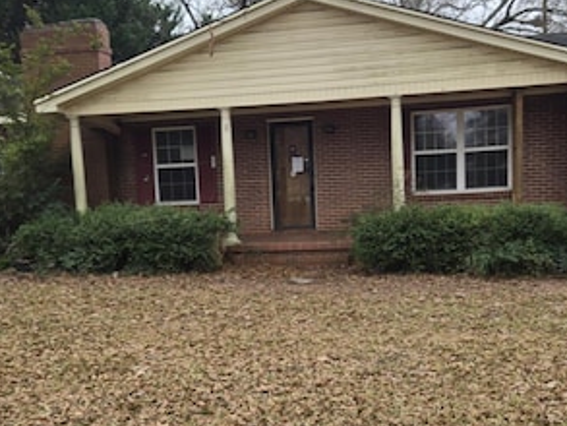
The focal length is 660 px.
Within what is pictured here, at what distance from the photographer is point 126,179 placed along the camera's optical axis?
14201 millimetres

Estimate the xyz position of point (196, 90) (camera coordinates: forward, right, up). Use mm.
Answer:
(11923, -1538, 2142)

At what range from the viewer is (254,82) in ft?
38.7

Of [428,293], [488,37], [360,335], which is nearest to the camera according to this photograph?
[360,335]

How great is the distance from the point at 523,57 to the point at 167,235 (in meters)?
6.45

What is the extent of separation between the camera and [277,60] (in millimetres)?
11752

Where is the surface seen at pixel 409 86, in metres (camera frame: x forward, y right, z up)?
(11.37, 2.13, 2.11)

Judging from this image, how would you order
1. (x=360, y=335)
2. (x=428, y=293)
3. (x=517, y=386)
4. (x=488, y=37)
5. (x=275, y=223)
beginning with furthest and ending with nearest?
(x=275, y=223)
(x=488, y=37)
(x=428, y=293)
(x=360, y=335)
(x=517, y=386)

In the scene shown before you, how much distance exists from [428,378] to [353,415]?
931 mm

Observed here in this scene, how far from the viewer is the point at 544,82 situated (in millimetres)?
10928

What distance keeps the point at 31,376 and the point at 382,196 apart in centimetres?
878

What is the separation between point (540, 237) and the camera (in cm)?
959

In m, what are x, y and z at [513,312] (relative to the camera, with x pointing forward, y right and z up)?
(7.11, 2.50, -1.09)

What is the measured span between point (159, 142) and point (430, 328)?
9006 mm

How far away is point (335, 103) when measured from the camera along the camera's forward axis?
41.0 ft

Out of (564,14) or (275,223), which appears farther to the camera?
(564,14)

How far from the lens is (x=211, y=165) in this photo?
13838 mm

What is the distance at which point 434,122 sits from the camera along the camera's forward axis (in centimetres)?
1292

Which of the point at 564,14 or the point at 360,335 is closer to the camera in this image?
the point at 360,335

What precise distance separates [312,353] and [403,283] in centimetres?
365

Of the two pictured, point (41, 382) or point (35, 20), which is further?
point (35, 20)

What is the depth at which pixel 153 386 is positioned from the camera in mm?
4996

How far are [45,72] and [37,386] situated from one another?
8.54 metres
